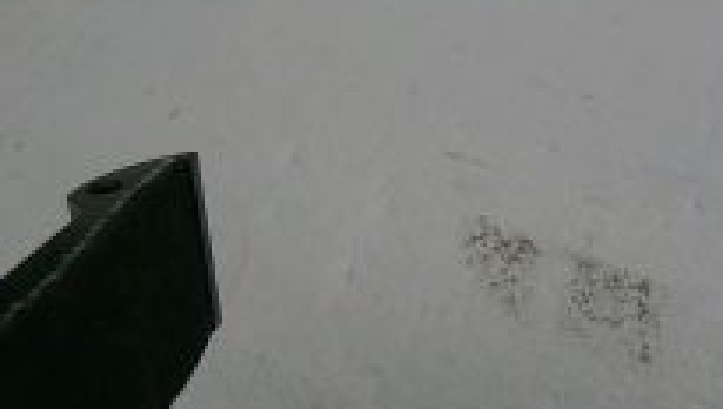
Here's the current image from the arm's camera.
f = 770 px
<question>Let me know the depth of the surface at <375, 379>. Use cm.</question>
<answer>17.3 cm.</answer>
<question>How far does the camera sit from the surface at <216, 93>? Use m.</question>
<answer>0.238 m.</answer>
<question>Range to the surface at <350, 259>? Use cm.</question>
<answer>19.3 cm.</answer>
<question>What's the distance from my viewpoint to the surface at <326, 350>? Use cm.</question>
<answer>18.0 cm.</answer>
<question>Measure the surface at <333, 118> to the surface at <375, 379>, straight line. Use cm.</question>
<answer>8.1 cm.</answer>
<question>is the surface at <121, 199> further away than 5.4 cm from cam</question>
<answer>Yes.</answer>
